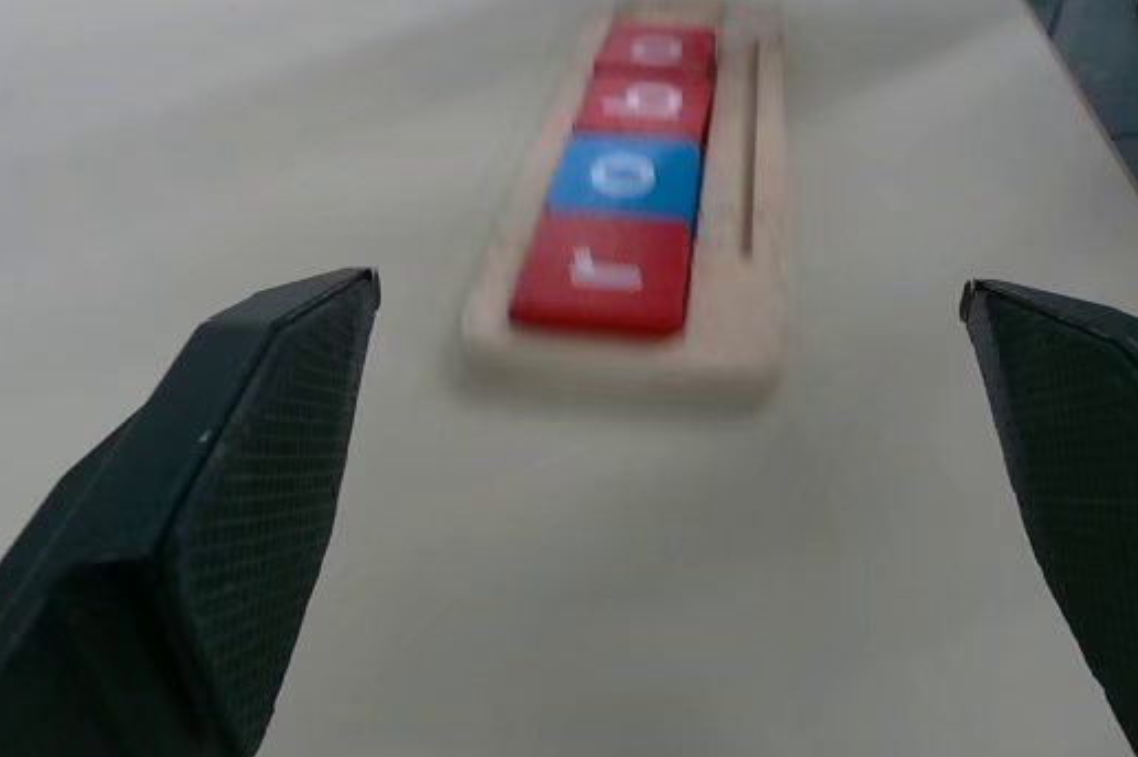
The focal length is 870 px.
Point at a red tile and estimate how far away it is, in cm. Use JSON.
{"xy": [599, 273], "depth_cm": 15.2}
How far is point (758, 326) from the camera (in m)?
0.15
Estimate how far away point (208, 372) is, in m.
0.07
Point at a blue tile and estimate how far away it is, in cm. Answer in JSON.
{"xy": [608, 174], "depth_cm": 17.6}
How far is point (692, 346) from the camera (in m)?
0.14
